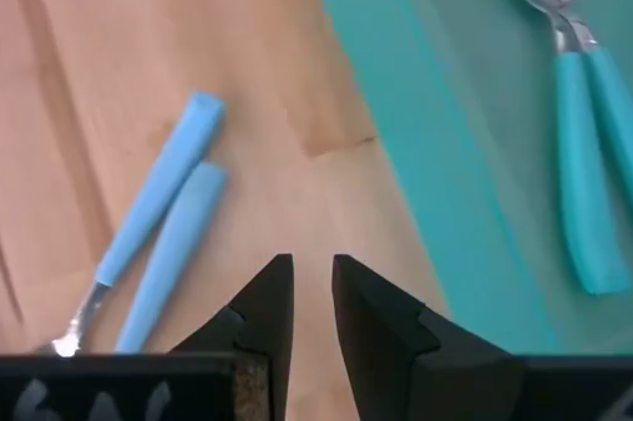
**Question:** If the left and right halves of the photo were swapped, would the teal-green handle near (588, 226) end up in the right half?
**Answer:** No.

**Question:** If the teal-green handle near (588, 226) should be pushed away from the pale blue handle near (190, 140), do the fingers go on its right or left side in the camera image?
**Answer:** Left.

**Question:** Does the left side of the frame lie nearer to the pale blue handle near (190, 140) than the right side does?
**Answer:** Yes.

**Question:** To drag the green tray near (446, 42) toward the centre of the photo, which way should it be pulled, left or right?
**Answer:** Left.

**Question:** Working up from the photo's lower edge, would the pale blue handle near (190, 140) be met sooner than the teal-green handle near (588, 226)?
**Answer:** No.

